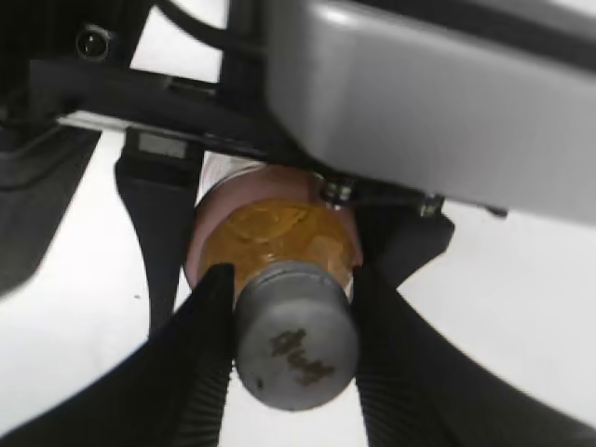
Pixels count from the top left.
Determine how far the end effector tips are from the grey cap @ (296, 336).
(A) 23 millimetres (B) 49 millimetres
(A)
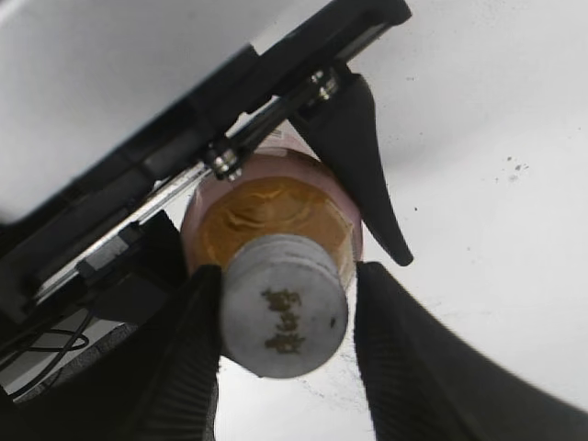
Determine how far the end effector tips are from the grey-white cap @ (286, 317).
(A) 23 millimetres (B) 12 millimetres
(A)
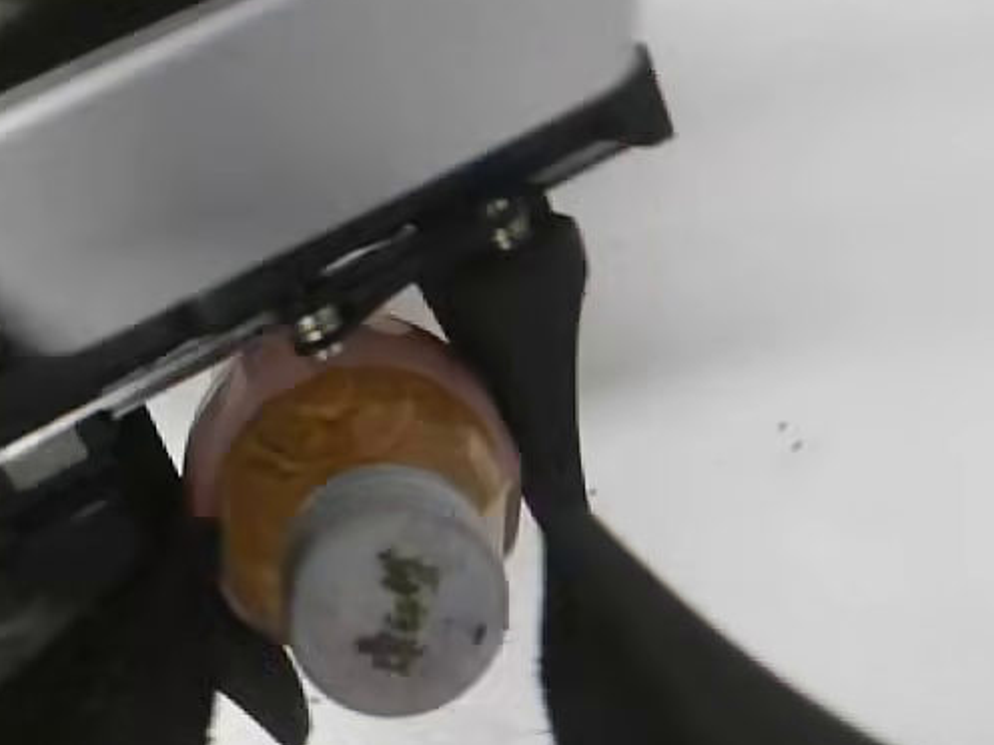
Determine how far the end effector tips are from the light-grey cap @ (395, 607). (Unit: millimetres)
3 millimetres
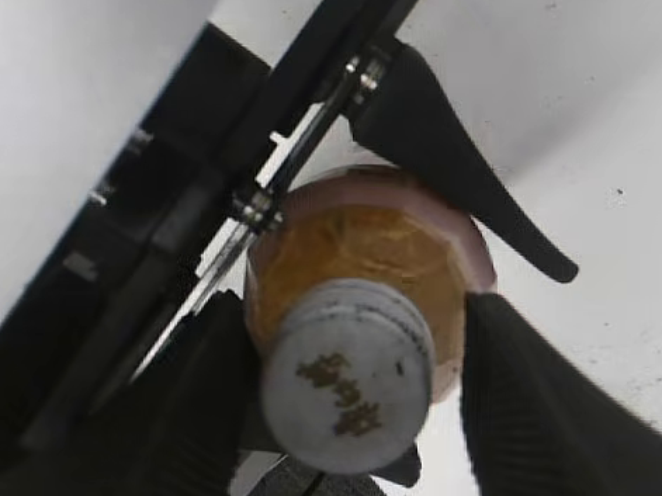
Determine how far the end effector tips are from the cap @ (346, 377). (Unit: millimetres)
8 millimetres
